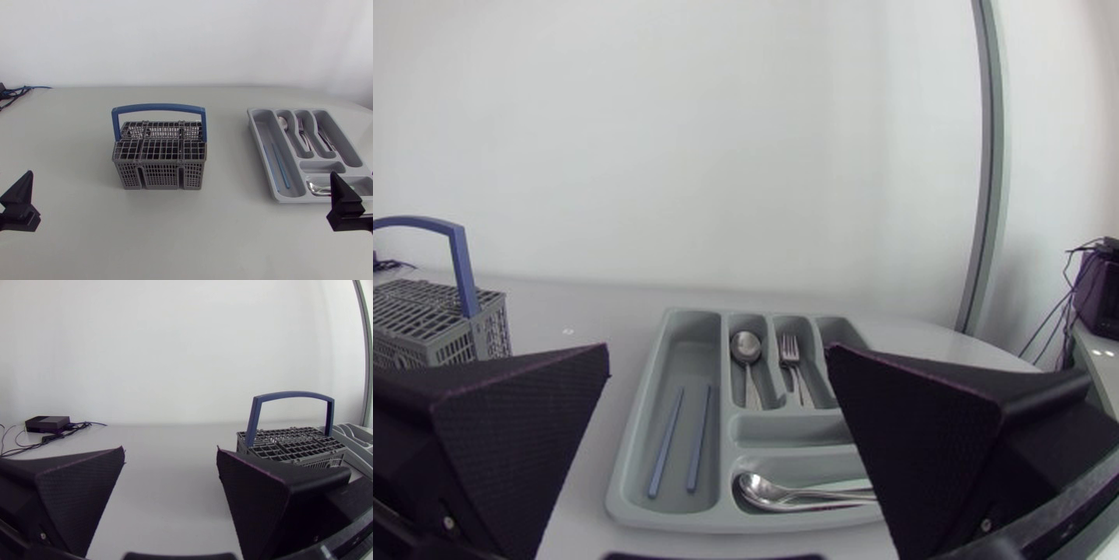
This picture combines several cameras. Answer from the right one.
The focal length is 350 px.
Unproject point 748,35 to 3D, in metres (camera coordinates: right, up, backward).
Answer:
(0.014, 0.555, -0.665)

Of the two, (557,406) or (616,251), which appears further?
(616,251)

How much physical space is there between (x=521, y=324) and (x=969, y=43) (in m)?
1.291

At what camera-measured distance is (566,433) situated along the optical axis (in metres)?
0.082

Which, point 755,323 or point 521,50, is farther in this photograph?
point 521,50

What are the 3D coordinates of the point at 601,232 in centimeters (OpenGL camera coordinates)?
(-33.6, 10.8, -76.6)

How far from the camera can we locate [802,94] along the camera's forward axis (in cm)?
71.5

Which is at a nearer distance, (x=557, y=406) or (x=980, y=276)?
(x=557, y=406)

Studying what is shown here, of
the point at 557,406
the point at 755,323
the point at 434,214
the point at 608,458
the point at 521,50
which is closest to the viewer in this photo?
the point at 557,406

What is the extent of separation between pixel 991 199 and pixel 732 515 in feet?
2.297

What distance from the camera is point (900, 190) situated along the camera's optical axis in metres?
0.796

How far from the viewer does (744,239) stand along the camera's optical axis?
800 millimetres

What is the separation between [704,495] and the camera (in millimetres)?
255

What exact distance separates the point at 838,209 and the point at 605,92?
23.86 inches

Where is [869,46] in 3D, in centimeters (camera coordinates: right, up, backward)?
(31.4, 56.3, -68.7)

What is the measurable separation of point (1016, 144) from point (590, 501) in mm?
1199

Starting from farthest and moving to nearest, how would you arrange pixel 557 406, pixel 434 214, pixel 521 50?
pixel 434 214, pixel 521 50, pixel 557 406

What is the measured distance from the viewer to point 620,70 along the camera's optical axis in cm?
66.4

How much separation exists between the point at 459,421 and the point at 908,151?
0.923 meters

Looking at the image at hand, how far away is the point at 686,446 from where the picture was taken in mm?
317

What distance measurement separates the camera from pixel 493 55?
0.599 meters

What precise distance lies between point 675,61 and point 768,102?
23.3 centimetres

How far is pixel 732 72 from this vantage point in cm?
68.9
